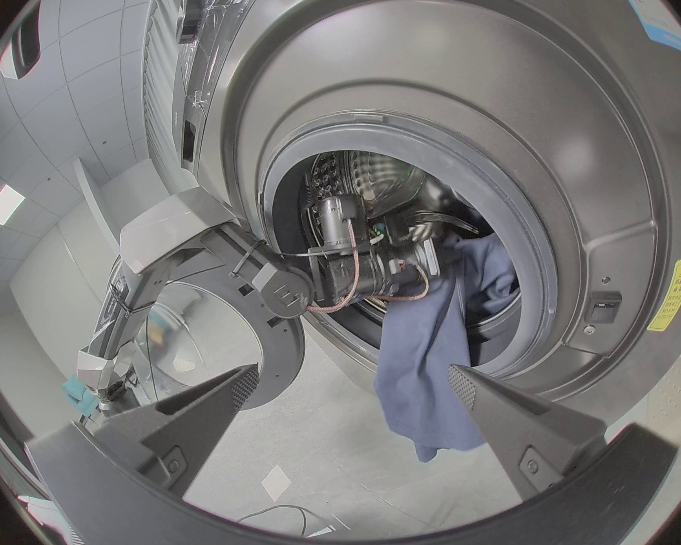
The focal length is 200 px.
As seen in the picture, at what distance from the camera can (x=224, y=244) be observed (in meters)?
0.204

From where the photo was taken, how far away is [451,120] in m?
0.072

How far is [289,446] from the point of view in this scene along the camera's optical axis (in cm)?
55.3

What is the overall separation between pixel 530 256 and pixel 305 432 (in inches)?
30.12

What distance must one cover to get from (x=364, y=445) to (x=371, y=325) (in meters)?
0.401

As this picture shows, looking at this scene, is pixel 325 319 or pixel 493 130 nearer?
pixel 493 130

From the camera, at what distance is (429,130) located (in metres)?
0.080

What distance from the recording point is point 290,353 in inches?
15.09

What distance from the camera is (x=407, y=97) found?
7.6 centimetres

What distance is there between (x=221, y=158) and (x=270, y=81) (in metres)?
0.133

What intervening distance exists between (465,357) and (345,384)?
57.1 centimetres

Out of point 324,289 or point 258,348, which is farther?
point 258,348

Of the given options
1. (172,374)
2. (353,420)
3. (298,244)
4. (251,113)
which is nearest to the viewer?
(251,113)

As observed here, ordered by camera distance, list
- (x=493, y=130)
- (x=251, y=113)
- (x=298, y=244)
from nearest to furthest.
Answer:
(x=493, y=130) → (x=251, y=113) → (x=298, y=244)

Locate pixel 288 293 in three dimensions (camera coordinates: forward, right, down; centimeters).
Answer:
(21.8, -5.6, 2.2)

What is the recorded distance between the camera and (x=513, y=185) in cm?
7.1

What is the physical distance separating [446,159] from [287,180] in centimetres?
15.0

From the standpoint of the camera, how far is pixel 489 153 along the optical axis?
71 mm

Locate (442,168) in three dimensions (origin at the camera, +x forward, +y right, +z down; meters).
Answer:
(0.087, 0.050, -0.051)

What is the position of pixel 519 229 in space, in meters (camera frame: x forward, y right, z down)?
(0.080, 0.089, -0.021)

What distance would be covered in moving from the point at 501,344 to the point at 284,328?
1.080 feet

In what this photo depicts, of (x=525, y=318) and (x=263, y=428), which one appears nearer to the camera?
(x=525, y=318)

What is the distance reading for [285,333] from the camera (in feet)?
1.193
